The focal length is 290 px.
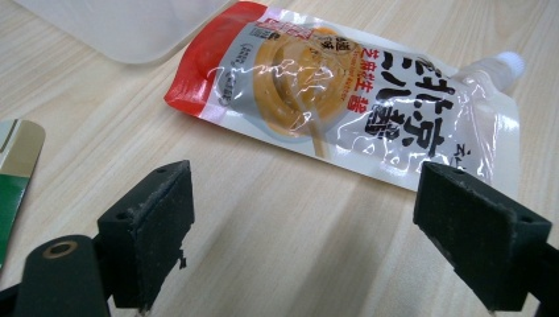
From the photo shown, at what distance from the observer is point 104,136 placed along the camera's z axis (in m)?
0.14

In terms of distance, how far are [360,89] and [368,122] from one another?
0.02 m

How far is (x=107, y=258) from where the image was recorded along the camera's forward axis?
2.49 inches

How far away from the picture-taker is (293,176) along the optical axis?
0.13 meters

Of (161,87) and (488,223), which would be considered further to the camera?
(161,87)

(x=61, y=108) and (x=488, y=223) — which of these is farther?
(x=61, y=108)

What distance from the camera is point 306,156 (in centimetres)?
13.7

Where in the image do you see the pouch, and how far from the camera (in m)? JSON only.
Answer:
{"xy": [343, 99], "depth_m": 0.131}

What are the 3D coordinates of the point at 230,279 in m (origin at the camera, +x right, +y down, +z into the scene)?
(-0.019, 0.047, 0.111)

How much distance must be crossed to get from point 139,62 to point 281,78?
7.8 centimetres

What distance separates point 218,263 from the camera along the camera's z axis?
0.11 m

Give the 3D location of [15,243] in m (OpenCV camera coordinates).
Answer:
(-0.105, 0.034, 0.113)

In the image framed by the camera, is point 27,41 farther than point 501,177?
Yes

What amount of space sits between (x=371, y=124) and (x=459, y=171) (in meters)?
0.05

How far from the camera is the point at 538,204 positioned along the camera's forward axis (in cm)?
13.0

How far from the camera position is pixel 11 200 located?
0.385ft

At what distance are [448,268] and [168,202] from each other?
4.38 inches

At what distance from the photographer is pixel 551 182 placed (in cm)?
13.5
